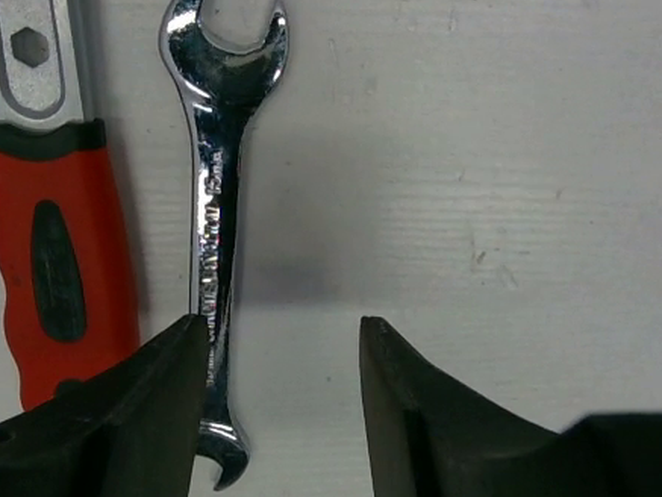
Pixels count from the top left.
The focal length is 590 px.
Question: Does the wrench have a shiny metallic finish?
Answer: Yes, the wrench has a shiny metallic finish.

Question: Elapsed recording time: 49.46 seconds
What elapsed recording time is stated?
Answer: 49.46 seconds

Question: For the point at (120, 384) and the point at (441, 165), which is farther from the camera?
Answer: point at (441, 165)

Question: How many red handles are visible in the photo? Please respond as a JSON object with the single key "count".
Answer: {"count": 1}

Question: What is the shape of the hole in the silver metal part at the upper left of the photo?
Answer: The hole is hexagonal.

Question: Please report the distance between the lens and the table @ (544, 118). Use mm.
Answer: 158

